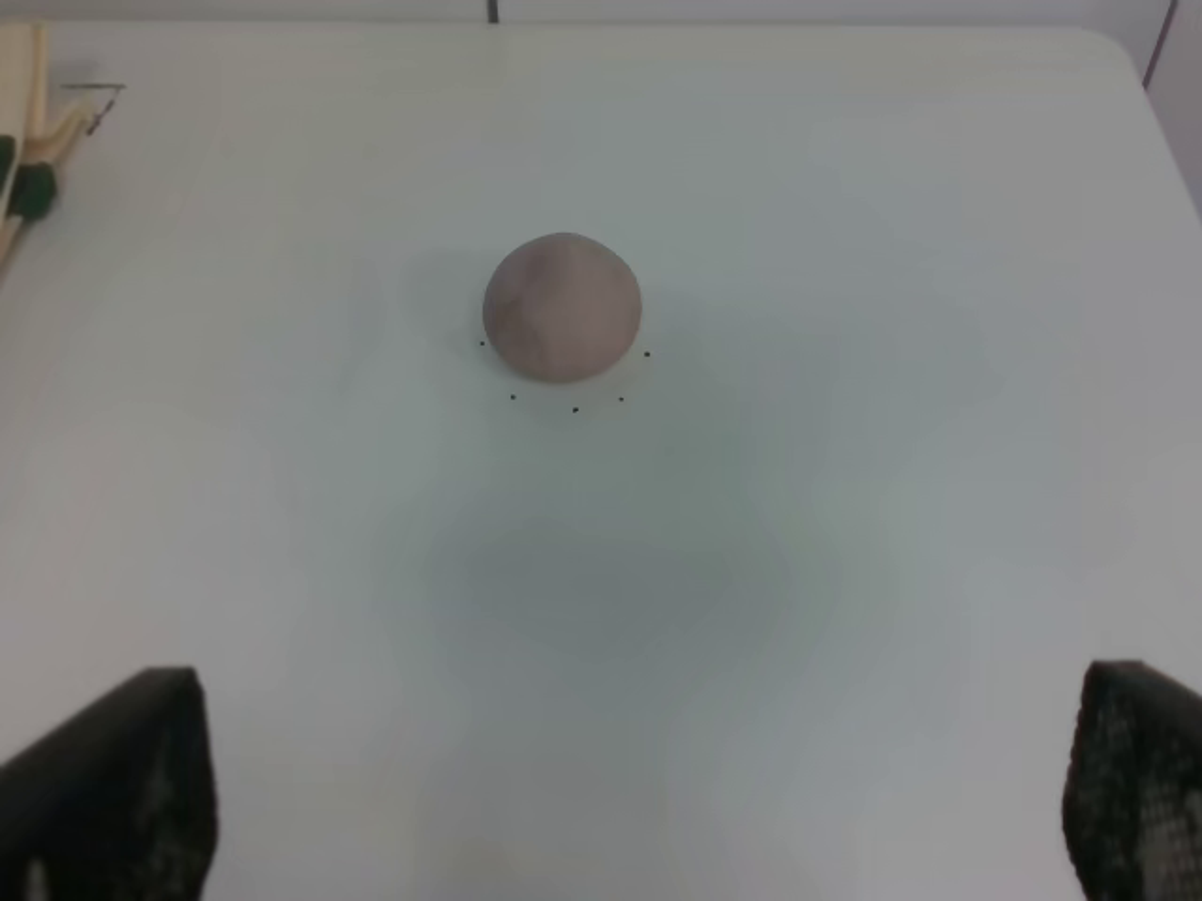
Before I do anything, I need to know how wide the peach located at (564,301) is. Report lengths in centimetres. 6.9 centimetres wide.
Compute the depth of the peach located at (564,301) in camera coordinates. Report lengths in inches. Close to 18.7 inches.
